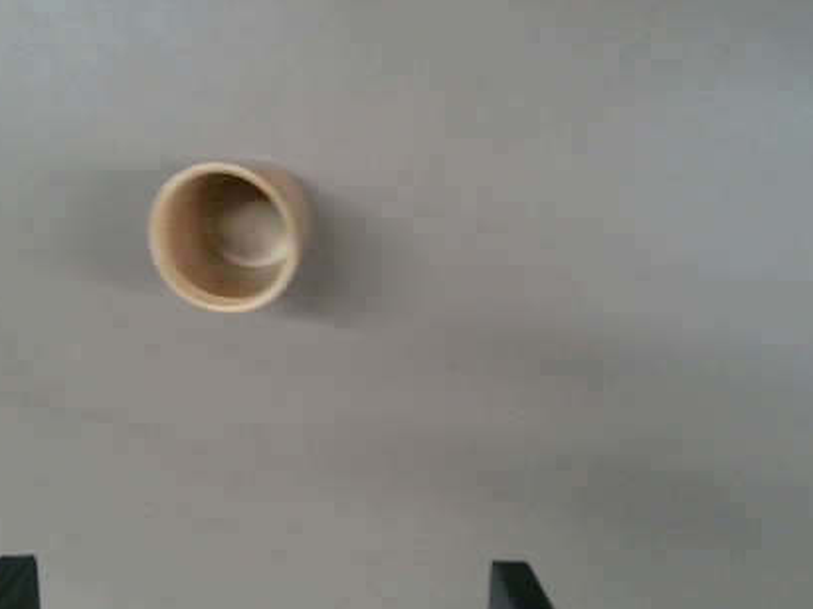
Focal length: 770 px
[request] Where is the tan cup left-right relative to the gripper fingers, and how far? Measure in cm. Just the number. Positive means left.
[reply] 5.2
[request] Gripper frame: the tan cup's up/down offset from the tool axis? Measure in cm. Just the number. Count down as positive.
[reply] -6.6
